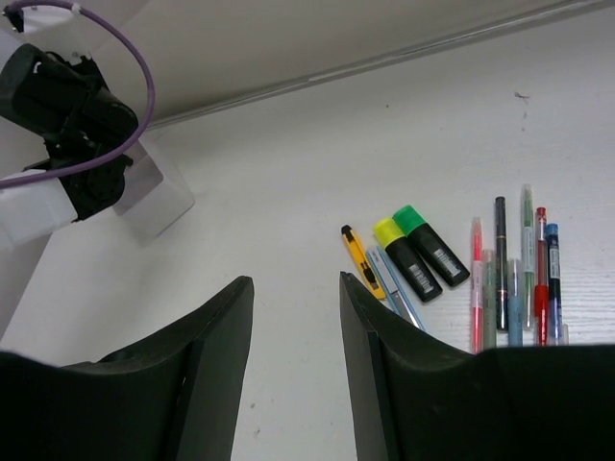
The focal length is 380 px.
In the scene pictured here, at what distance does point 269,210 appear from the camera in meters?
0.54

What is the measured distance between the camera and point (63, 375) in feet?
0.13

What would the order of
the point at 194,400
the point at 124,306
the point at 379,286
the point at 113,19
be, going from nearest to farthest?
the point at 194,400 → the point at 379,286 → the point at 124,306 → the point at 113,19

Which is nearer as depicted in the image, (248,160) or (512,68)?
(512,68)

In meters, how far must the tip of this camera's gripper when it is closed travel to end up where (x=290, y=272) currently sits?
0.33

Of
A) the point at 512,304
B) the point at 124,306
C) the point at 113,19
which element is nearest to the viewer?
the point at 512,304

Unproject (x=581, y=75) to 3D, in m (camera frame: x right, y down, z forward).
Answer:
(0.316, -0.184, 0.436)

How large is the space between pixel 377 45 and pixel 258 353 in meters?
0.49

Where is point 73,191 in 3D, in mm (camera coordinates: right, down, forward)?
(-237, -42, 378)

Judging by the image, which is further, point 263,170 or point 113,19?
point 113,19

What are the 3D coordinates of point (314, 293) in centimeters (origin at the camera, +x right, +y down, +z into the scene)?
(0.6, 7.0, 44.5)

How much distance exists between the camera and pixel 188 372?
7.0cm

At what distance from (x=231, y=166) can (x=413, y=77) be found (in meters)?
0.31

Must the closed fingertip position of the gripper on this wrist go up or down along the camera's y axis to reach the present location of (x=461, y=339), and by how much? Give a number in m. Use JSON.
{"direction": "down", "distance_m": 0.081}

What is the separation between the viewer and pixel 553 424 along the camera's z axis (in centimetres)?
3.0

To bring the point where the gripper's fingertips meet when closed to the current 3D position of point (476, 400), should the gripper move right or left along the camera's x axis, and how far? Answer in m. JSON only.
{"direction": "right", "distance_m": 0.020}

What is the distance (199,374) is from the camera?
0.249 feet

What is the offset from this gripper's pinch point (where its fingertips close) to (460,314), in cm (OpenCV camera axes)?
(15.2, 6.0, 21.9)

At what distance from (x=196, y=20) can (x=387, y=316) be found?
0.64 meters

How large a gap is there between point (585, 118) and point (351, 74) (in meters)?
0.33

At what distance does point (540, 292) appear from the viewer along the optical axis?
1.116 feet

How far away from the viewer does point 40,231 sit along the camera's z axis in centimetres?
36.2

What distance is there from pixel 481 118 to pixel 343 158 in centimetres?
18.0

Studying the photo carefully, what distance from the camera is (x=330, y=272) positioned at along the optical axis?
0.45 m

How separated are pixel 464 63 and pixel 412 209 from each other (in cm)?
24.4

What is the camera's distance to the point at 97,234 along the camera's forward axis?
2.239ft

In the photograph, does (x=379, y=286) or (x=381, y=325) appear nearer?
(x=381, y=325)
